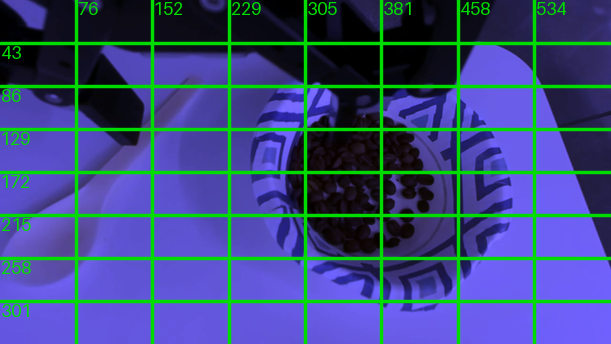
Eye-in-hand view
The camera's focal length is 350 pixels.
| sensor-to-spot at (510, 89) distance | 27.8 centimetres. |
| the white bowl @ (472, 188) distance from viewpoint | 20.7 centimetres. |
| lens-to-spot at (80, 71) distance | 9.4 centimetres. |
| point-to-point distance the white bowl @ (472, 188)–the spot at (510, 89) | 12.2 centimetres. |
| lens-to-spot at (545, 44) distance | 142.6 centimetres. |
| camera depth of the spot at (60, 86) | 10.8 centimetres. |
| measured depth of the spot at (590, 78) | 138.1 centimetres. |
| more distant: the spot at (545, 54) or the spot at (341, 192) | The spot at (545, 54). |
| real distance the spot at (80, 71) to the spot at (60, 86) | 2.1 centimetres. |
